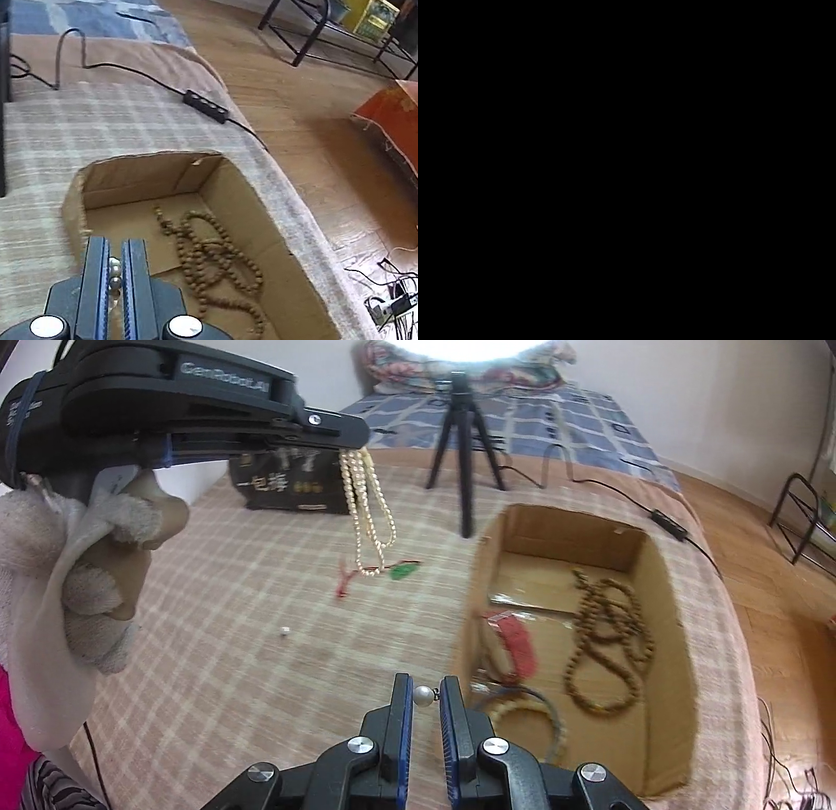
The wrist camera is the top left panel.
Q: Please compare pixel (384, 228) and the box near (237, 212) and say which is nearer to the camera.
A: the box near (237, 212)
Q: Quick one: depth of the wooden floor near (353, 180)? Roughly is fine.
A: 138cm
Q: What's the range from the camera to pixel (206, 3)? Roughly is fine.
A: 191cm
